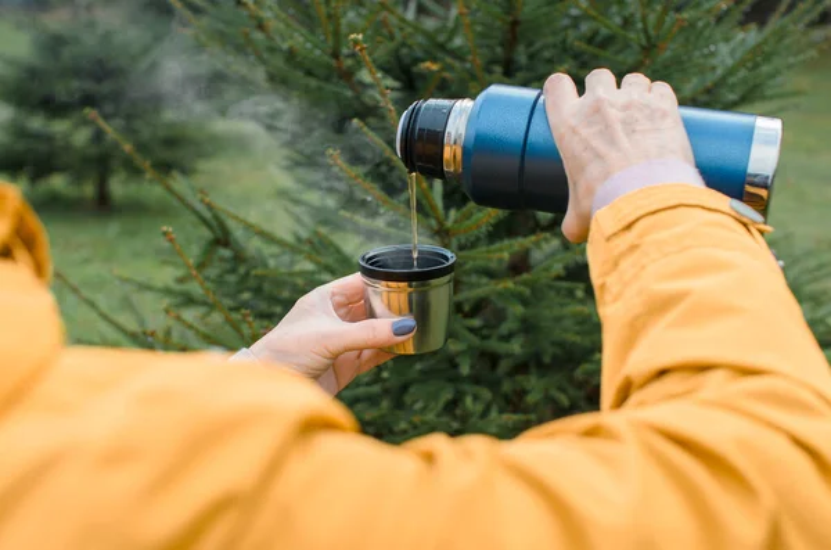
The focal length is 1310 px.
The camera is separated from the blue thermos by 90.6 centimeters.
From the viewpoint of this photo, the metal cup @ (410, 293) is 95.2 centimeters away.
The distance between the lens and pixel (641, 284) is 70.5 centimeters.
